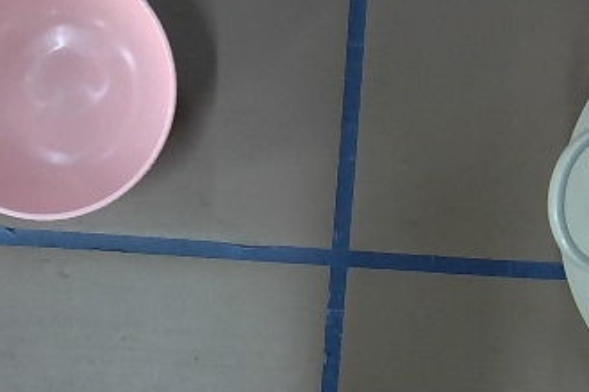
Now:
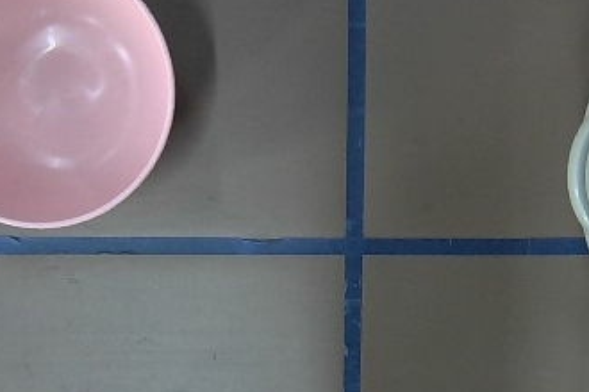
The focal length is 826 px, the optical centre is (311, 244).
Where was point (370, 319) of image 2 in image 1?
[350, 330]
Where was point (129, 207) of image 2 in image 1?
[123, 206]
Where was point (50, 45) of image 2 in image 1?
[58, 44]
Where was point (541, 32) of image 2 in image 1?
[532, 63]
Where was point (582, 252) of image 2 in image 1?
[560, 276]
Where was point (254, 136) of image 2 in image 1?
[249, 145]
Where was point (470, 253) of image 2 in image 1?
[451, 272]
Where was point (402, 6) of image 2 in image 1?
[400, 29]
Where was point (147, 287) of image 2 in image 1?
[135, 285]
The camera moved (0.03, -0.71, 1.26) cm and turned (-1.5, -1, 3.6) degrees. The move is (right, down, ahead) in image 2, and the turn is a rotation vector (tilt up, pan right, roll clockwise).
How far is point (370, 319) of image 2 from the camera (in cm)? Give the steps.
Same point in image 1: (350, 330)
Lens distortion: small
With the camera's turn undone = (350, 330) rotated by (1.5, 1, -3.6) degrees = (369, 305)
Parallax in y = 305 − 319 = -14 px
Pixels from centre = 305 − 244 = 61 px
Depth = (focal length × move down − pixels from centre × move ahead) ÷ parallax = (826 × (-0.71) − 61 × 1.26) ÷ (-14) = (-586.46 − 76.86) ÷ (-14) = -663.32 ÷ (-14) = 47.4 cm
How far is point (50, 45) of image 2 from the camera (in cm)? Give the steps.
Same point in image 1: (58, 44)
Lens distortion: small
With the camera's turn undone = (58, 44) rotated by (1.5, 1, -3.6) degrees = (59, 38)
Parallax in x = 59 − 50 = 9 px, too small to triangulate
Depth by eye ≈ 44.1 cm
